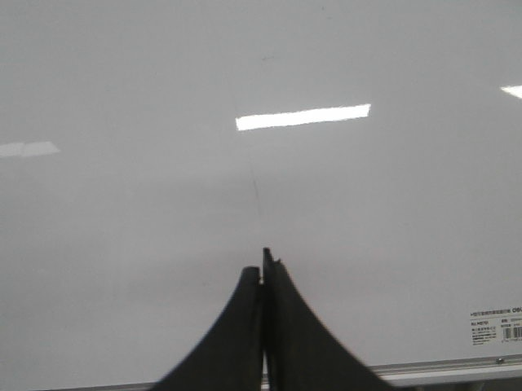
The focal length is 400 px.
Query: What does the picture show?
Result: It shows a shiny, mostly blank white board seen up close, with a dark pointed shape in front of it.
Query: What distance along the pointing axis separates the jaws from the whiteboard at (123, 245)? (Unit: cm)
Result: 18.9 cm more.
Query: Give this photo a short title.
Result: Gripper facing a blank whiteboard
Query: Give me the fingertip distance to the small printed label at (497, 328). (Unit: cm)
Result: It's 29.4 cm.
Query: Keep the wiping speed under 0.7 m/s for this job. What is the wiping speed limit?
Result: The wiping speed must stay under 0.7 m/s.
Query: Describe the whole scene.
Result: A glossy white board with a thin metallic edge along the bottom fills most of the view, reflecting bright overhead lights. A small printed label with a barcode is stuck near its lower right corner. A dark pointed shape, likely part of the gripper, rises from the bottom edge.
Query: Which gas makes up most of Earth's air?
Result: Nitrogen
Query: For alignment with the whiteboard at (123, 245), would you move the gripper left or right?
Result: It's left for the whiteboard at (123, 245).
